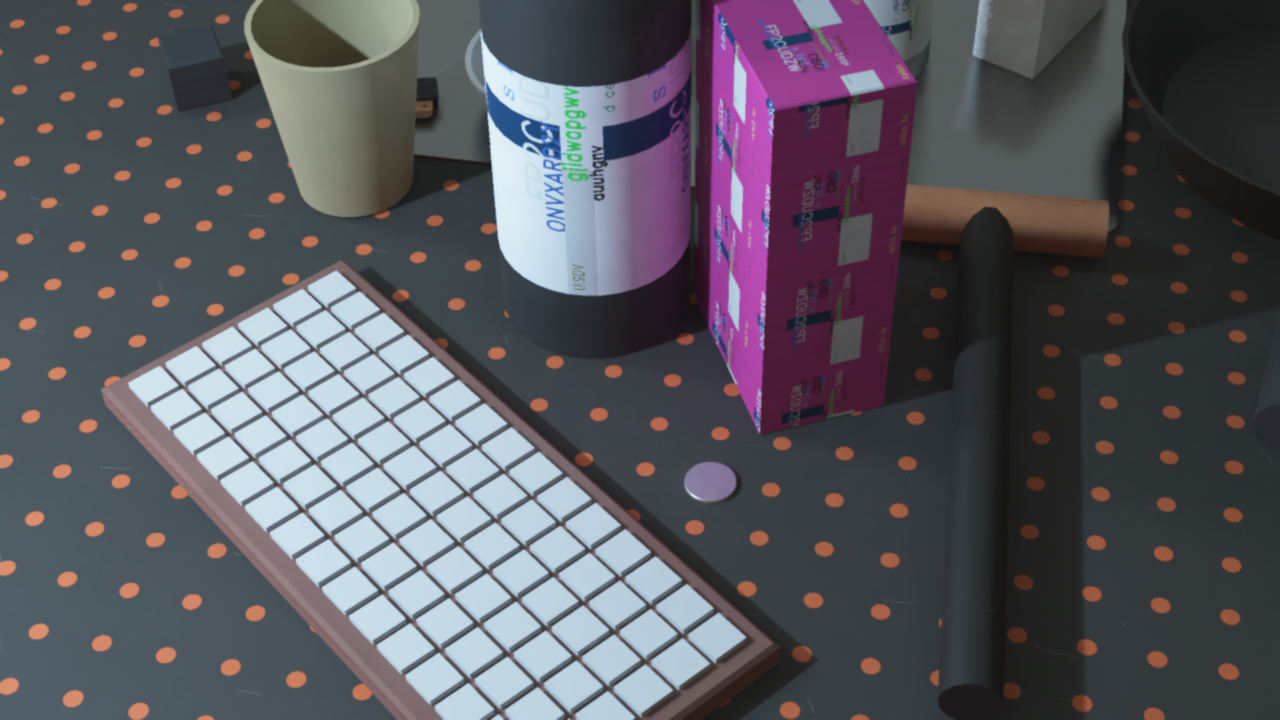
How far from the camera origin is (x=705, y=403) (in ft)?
2.920

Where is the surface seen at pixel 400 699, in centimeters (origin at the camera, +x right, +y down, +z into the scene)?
(-9.2, 13.0, 76.2)

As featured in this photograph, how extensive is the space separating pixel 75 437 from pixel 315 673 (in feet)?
0.579

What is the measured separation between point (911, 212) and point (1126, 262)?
10.7cm

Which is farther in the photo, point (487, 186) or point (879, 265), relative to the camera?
point (487, 186)

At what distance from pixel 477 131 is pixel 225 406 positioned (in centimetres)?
23.0

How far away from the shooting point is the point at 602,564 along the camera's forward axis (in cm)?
80.8

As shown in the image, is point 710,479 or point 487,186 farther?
point 487,186

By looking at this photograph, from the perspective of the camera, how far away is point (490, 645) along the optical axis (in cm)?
77.6

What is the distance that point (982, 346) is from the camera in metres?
0.874

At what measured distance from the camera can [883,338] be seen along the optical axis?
85.6cm

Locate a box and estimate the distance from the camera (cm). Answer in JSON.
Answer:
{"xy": [800, 200], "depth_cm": 78.5}

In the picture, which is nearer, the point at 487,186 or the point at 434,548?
the point at 434,548

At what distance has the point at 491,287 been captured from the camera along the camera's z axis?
37.23 inches

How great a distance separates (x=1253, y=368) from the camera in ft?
2.956

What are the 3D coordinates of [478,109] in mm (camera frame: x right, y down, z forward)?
(-84, -131, 1039)

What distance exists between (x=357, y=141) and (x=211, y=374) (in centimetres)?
13.6

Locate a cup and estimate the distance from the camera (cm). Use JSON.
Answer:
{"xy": [341, 107], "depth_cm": 92.1}

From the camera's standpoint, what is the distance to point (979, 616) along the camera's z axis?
0.770 m
